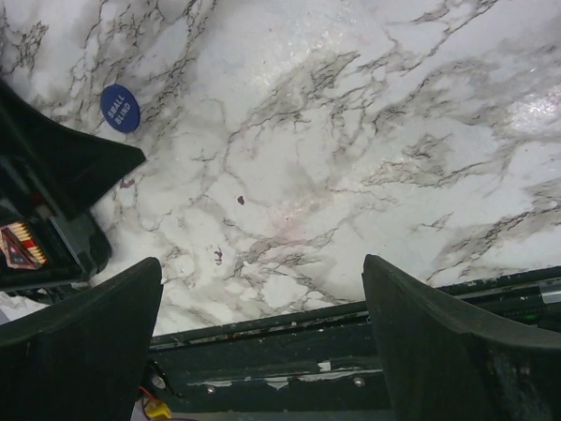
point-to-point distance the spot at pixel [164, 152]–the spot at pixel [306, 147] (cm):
15.3
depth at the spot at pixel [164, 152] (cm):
37.4
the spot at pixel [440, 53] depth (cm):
24.6
